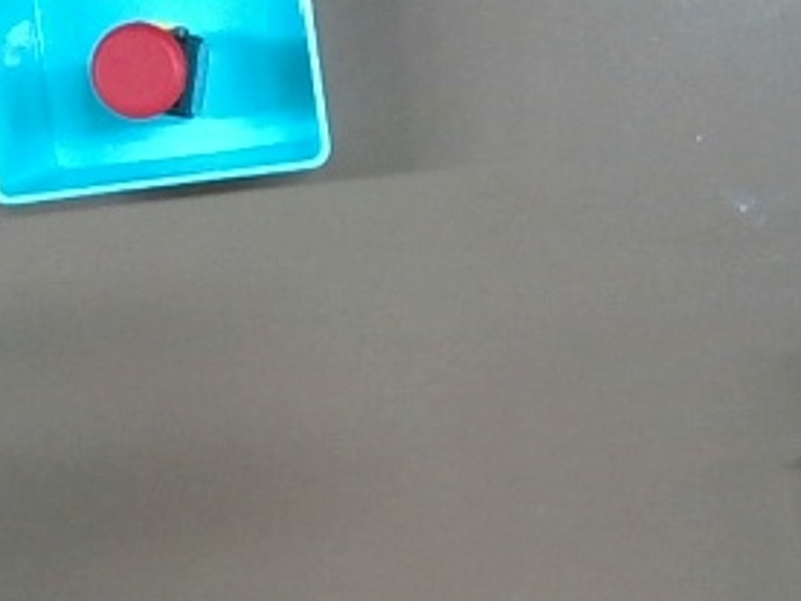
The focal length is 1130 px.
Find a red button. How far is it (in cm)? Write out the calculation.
Pixel: (137, 65)
Edge pixels: (91, 71), (187, 71)
Size in the image = 187 − 91 = 96 px
Actual size ≈ 3.8 cm
Depth = focal length × actual size ÷ size in the image = 1130 × 3.8 ÷ 96 = 44.7 cm
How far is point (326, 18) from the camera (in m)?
0.525
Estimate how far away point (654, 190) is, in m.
0.529
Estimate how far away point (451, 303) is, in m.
0.538
